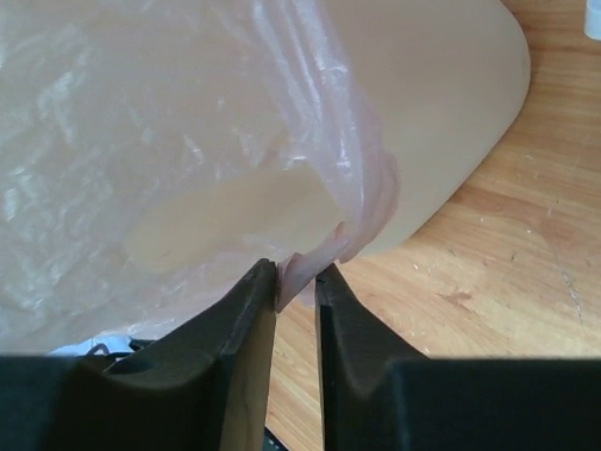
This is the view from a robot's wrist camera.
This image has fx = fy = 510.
What depth does the camera see the point at (x=590, y=202) at? No need to be exact.

25 cm.

What depth does the camera see the point at (x=176, y=166) at? No need to be exact.

16 cm.

What depth does the camera see the point at (x=545, y=275) at? No need to be exact.

27 cm.

What depth does the camera see the point at (x=355, y=352) at? No need to be exact.

8 cm.

What depth does the camera see the point at (x=156, y=185) at? No need to be exact.

16 cm.

